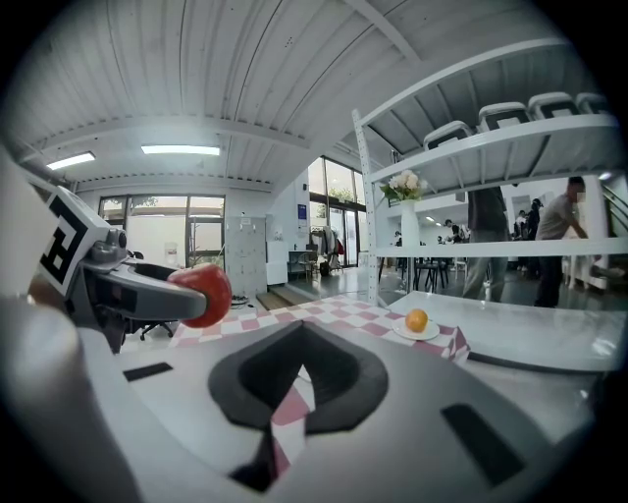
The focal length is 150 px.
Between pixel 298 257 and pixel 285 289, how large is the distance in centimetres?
97.4

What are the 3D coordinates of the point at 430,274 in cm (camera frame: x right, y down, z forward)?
(238.0, 46.5, 241.6)

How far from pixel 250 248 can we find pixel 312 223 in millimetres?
2066

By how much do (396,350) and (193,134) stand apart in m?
2.927

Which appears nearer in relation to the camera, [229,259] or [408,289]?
[408,289]

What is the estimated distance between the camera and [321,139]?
1944 mm

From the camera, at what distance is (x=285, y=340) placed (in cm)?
8.4

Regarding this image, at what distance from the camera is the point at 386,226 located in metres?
5.730

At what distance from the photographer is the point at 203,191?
9.648 ft

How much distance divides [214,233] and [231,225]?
2.206 ft

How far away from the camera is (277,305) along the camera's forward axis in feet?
7.941

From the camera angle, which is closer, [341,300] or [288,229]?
[341,300]

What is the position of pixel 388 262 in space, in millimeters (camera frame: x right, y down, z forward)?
(2810, 424, 4878)

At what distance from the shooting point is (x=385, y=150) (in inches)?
189.69

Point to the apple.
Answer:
(217,291)

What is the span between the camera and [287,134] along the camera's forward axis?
1.935m

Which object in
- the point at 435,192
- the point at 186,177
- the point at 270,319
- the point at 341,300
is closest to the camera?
the point at 270,319

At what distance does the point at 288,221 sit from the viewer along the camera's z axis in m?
3.856
